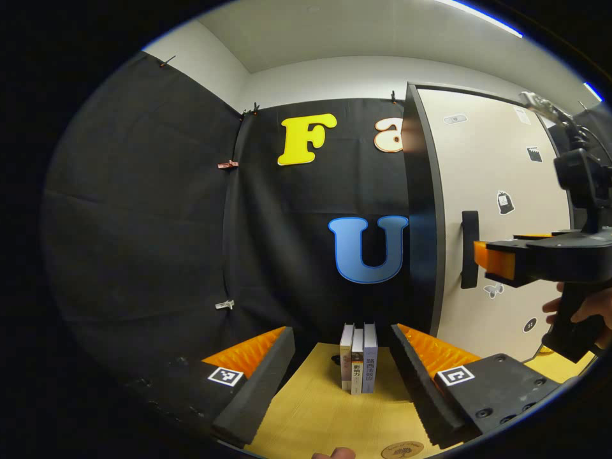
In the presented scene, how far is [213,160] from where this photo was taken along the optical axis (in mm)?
817

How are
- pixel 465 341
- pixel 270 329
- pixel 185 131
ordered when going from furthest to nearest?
1. pixel 270 329
2. pixel 185 131
3. pixel 465 341

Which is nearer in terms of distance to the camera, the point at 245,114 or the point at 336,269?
the point at 336,269

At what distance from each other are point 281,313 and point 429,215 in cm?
79.7

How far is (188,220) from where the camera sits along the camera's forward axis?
70.5 cm

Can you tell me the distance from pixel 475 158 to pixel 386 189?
500mm

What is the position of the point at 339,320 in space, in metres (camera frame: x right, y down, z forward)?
(0.131, 0.447, 0.794)

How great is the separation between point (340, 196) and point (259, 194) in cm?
36.5

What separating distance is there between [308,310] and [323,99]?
1.20 m

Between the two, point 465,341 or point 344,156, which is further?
point 344,156

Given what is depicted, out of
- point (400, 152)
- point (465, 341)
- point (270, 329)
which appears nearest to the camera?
point (465, 341)

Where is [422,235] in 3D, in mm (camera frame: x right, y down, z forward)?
(261, 15, 403)

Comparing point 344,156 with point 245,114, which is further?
point 245,114

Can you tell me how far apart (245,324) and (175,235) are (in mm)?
597

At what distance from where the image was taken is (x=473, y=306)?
0.26m

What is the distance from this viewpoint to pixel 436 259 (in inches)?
11.63

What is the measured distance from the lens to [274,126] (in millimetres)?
924

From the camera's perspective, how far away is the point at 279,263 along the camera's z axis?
85.9cm

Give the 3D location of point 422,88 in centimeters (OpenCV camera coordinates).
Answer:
(24.8, -38.0, 30.3)

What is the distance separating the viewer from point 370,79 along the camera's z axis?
83.1 cm

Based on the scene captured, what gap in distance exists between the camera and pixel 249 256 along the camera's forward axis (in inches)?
35.50

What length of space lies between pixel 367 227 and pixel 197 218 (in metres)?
0.69

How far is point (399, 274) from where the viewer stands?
733 mm
